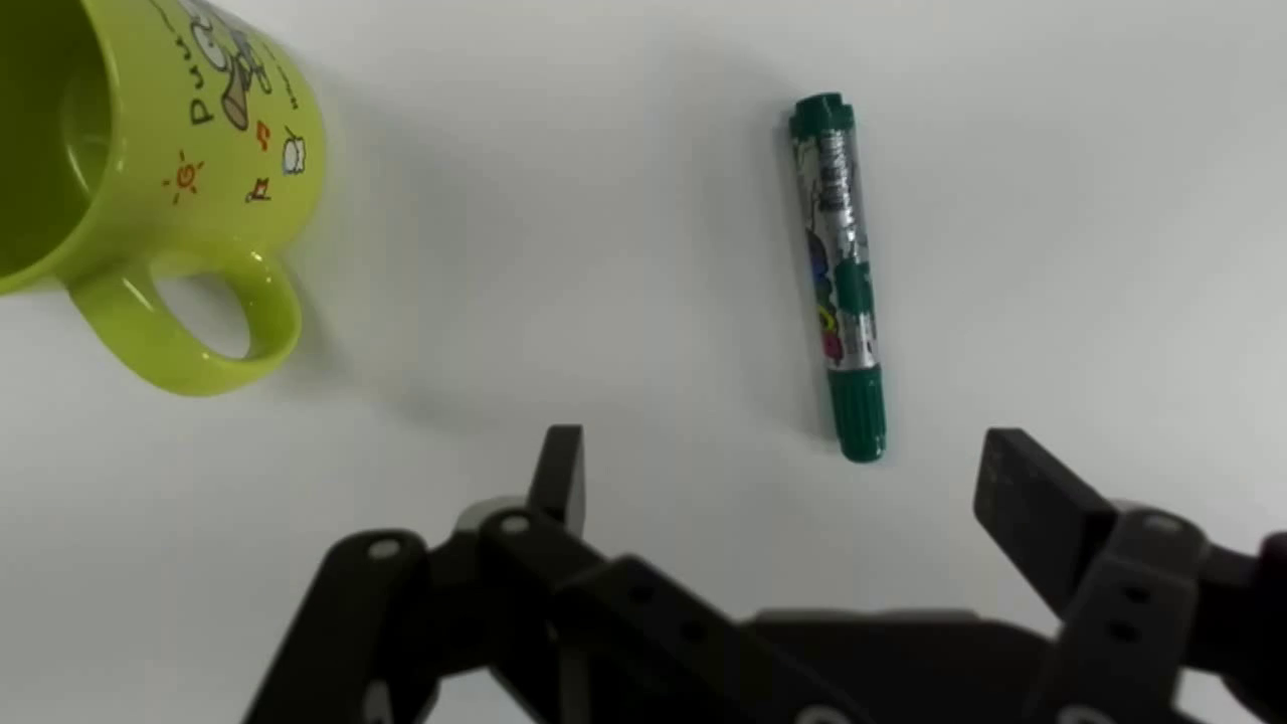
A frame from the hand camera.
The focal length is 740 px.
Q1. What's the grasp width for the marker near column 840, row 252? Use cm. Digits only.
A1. 2

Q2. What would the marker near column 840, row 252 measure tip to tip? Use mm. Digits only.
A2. 120

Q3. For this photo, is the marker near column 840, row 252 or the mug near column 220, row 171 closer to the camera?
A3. mug

